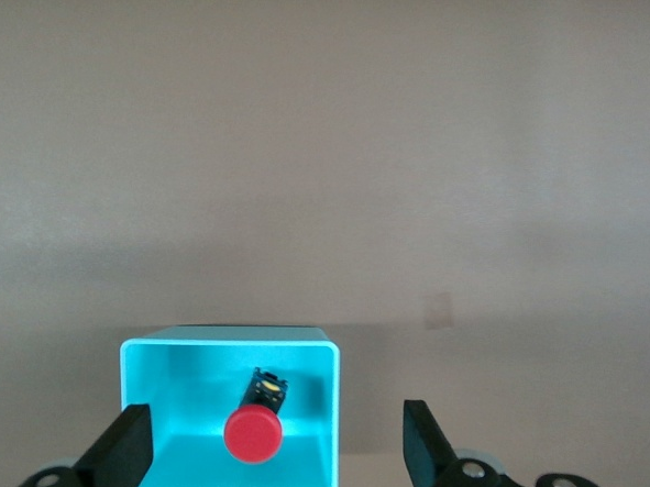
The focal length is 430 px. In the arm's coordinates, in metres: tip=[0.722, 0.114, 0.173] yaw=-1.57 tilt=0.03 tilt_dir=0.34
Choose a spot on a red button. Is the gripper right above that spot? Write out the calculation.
Red button: pixel (253, 427)
Going straight down, the gripper lands at: (296, 314)
Gap right in the picture ≈ -0.026 m
Gap up in the picture ≈ -0.056 m
Picture right, in the arm's axes = (cos(yaw), sin(yaw)) = (cos(-1.57), sin(-1.57)) = (0.001, -1.000)
Picture up, in the arm's axes = (-sin(yaw), cos(yaw)) = (1.000, 0.001)
Move = gap right × picture right + gap up × picture up = -0.026 × (0.001, -1.000) + (-0.056) × (1.000, 0.001) = (-0.056, 0.026) m
Goal = tip + move = (0.722, 0.114) + (-0.056, 0.026) = (0.666, 0.140) m
Length of the move = √((-0.056)² + 0.026²) = 0.062 m
Lined up (within 0.02 m)? 0.062 ≥ 0.02, so no
